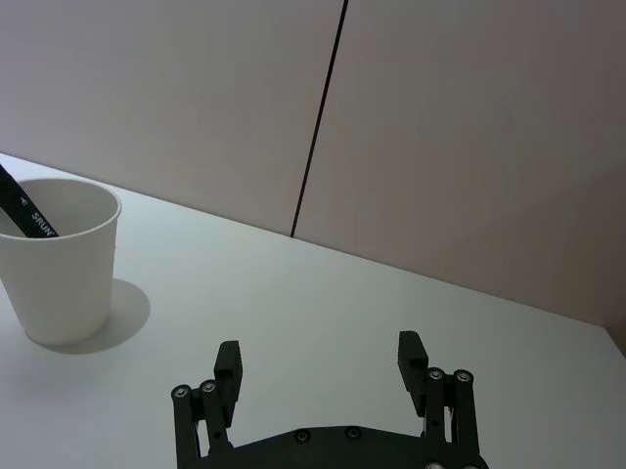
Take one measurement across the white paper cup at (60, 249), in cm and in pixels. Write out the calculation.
True span ≈ 13.0 cm
Edge pixels: (60, 179), (60, 344)
Span in pixels = 344 - 179 = 165 px
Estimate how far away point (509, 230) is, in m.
0.45
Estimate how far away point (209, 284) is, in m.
0.41
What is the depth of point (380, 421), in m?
0.32
